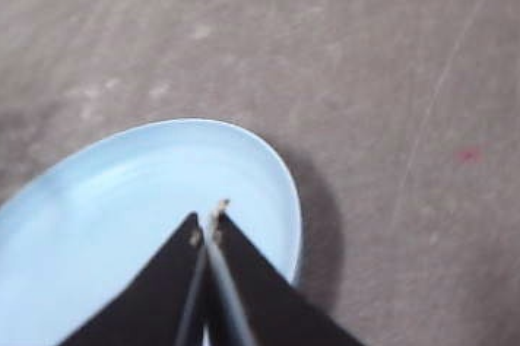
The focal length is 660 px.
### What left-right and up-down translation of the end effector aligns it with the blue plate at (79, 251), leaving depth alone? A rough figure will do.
Move 66mm to the left and 124mm down.

